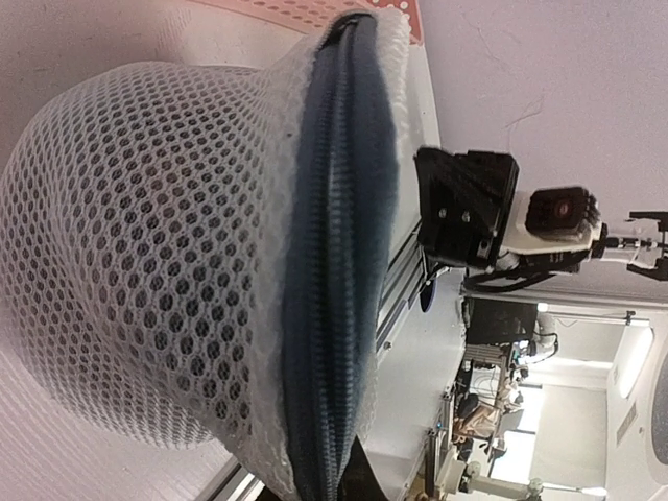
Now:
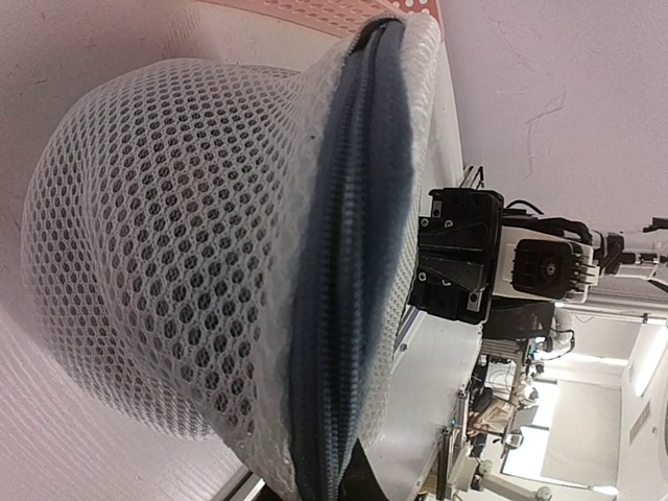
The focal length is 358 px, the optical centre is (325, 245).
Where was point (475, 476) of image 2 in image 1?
[463, 478]
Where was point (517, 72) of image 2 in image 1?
[496, 77]
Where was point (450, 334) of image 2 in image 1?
[433, 335]
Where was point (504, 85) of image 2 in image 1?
[484, 90]
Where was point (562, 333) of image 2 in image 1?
[545, 336]
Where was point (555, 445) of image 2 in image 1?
[542, 448]
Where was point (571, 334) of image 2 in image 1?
[555, 337]
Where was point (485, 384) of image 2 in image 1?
[470, 390]
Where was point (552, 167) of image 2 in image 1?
[532, 170]
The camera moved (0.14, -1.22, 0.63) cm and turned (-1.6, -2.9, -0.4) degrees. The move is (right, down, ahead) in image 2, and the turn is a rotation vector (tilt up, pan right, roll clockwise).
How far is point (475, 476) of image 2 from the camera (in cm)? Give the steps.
In image 1: (463, 478)
Lens distortion: too large to triangulate
Estimated depth ≈ 85.4 cm
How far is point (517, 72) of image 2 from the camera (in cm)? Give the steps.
In image 1: (496, 77)
Lens distortion: too large to triangulate
Estimated depth ≈ 57.0 cm
